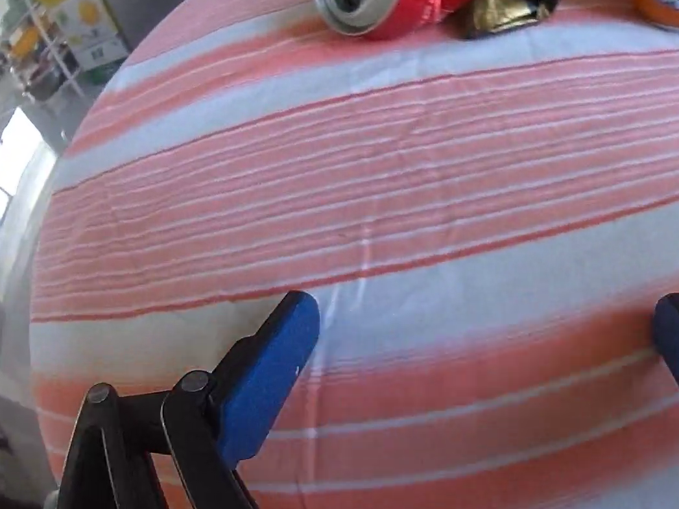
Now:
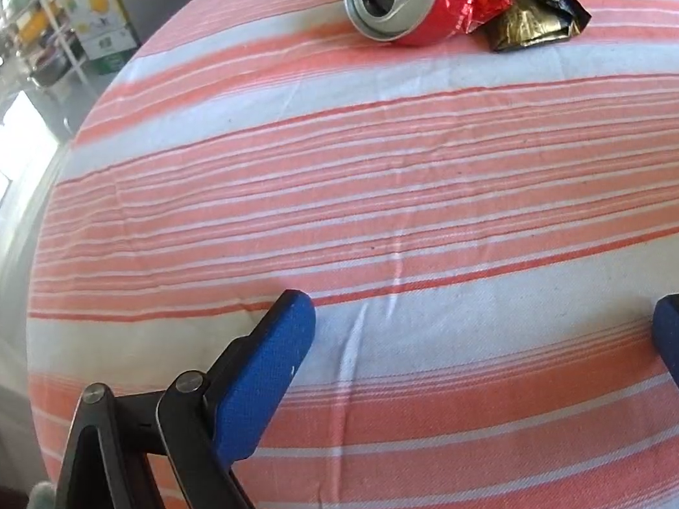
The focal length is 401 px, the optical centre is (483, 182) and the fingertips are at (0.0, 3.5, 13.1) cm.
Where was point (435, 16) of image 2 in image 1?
[402, 8]
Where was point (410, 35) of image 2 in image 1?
[378, 28]
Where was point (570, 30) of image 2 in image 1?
[539, 14]
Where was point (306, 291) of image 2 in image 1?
[282, 279]
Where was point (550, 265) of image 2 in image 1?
[516, 245]
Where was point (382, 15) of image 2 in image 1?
[352, 10]
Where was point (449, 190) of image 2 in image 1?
[416, 176]
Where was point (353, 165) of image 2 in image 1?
[326, 156]
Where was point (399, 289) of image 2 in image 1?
[368, 273]
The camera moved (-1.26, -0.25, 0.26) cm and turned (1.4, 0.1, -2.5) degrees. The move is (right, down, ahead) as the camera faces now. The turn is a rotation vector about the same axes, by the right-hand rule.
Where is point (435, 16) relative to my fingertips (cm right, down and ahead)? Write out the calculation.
In image 1: (402, 8)
Lens distortion: too large to triangulate
Depth by eye ~ 16.9 cm
Right of the camera ~ -2.2 cm
Down from the camera ~ -7.5 cm
From the fingertips = (right, down, depth) - fingertips = (-2.2, -7.5, 16.9) - (0.0, 3.5, 13.1) = (-2.2, -11.0, 3.8) cm
Between the fingers? no
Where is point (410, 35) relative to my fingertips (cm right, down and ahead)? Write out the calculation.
In image 1: (378, 28)
Lens distortion: too large to triangulate
Depth by eye ~ 17.5 cm
Right of the camera ~ -3.4 cm
Down from the camera ~ -6.8 cm
From the fingertips = (right, down, depth) - fingertips = (-3.4, -6.8, 17.5) - (0.0, 3.5, 13.1) = (-3.4, -10.3, 4.4) cm
Between the fingers? no
